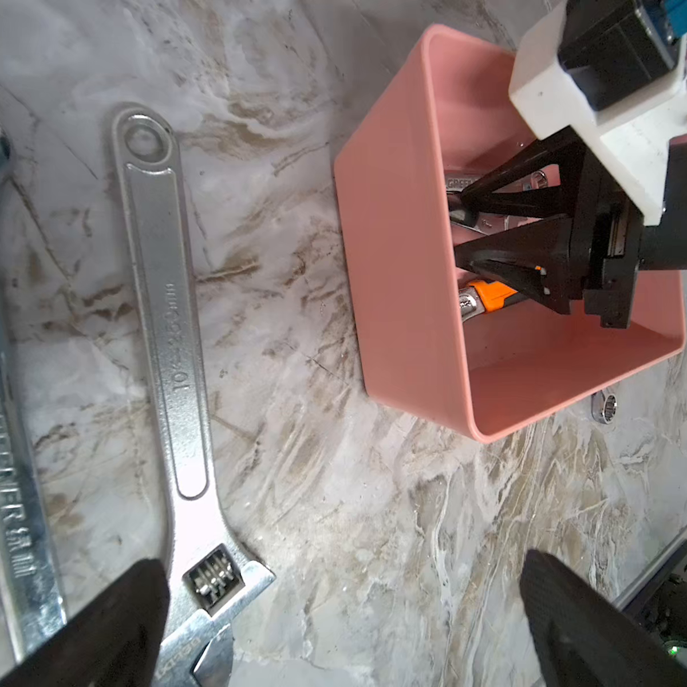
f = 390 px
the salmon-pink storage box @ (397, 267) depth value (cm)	17.5
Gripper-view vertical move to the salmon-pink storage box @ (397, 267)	up
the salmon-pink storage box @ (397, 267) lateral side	right
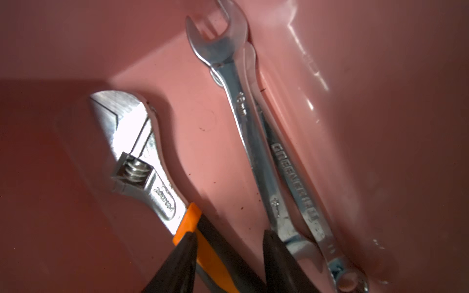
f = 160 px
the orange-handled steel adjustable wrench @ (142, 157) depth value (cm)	9.9
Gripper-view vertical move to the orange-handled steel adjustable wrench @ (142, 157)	up
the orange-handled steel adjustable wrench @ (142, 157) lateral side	left
